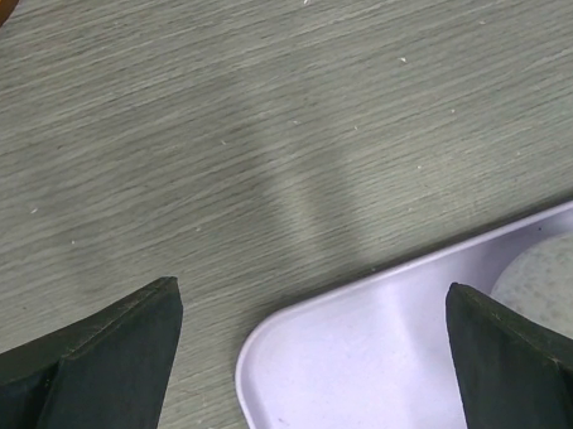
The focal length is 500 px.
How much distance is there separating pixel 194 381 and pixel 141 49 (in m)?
0.159

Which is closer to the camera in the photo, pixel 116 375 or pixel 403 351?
pixel 116 375

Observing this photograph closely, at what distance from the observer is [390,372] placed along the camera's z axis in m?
0.248

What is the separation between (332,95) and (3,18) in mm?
149

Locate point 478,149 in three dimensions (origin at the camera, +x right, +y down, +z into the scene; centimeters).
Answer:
(9.8, -3.3, 24.5)

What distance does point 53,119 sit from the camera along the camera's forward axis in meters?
0.232

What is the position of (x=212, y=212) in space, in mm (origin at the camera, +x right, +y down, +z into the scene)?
(-35, -1, 239)

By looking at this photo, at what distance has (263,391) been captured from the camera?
244mm

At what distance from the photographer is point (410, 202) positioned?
0.245 m

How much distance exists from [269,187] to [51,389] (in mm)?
168

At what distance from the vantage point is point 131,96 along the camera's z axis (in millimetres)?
233

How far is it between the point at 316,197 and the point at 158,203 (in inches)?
2.95

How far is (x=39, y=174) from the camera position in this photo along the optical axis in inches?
9.17

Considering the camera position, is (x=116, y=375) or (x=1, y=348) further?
(x=1, y=348)

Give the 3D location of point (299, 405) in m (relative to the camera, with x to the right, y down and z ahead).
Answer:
(0.007, 0.097, 0.246)

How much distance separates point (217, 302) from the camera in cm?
24.2

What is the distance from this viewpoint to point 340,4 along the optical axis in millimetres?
237

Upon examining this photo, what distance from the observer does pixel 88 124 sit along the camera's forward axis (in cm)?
23.3

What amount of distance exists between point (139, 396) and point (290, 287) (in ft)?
0.435

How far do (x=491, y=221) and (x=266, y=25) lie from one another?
148mm
